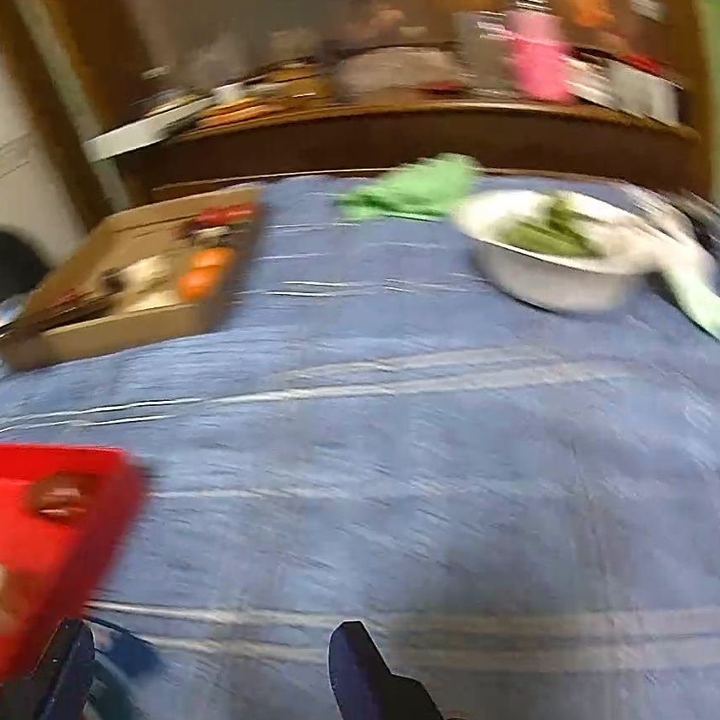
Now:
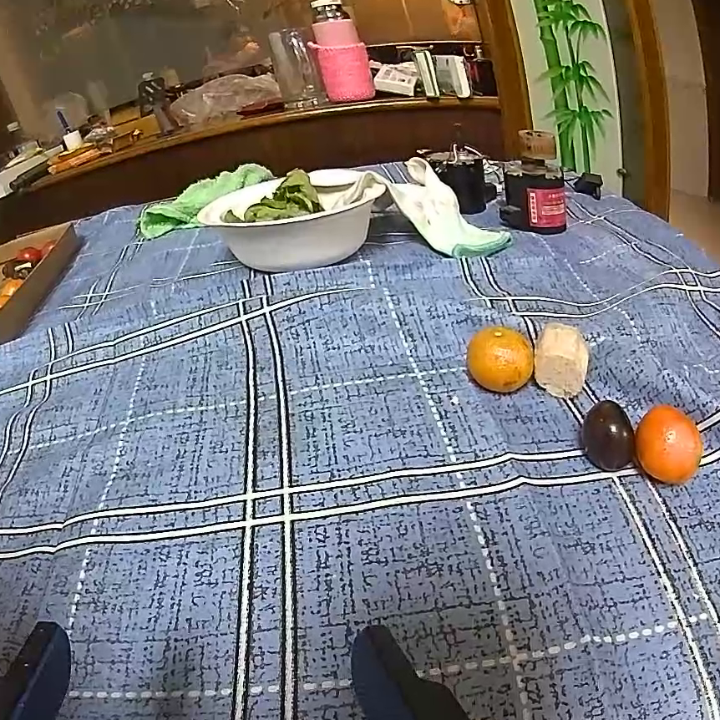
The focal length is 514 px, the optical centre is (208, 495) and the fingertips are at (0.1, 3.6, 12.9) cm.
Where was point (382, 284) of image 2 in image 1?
[666, 361]
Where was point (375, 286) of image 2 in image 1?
[661, 364]
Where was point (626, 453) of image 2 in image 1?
out of view
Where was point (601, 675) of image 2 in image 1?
out of view
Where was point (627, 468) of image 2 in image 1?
out of view
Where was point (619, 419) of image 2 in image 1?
out of view
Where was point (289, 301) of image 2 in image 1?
[584, 362]
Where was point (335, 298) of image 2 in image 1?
[632, 372]
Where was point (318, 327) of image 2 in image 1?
[625, 409]
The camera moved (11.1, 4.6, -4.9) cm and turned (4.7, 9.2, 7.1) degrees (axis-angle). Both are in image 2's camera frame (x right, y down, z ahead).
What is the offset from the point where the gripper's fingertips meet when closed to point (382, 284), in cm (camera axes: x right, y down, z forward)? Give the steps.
Same point in image 1: (666, 361)
Lens distortion: too large to triangulate
Depth by eye: about 29.9 cm
Right of the camera: about 11.3 cm
Down from the camera: about -13.7 cm
Offset = (right, down, depth) - fingertips = (11.3, -13.7, 29.9) - (0.1, 3.6, 12.9) = (11.2, -17.3, 17.0) cm
Would the fingertips close on that exact spot? no
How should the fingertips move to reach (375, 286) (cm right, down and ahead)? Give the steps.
Same point in image 1: (661, 364)
Lens distortion: too large to triangulate
Depth by eye: about 29.8 cm
Right of the camera: about 10.7 cm
Down from the camera: about -13.4 cm
Offset = (right, down, depth) - fingertips = (10.7, -13.4, 29.8) - (0.1, 3.6, 12.9) = (10.6, -17.0, 16.9) cm
Would the fingertips close on that exact spot? no
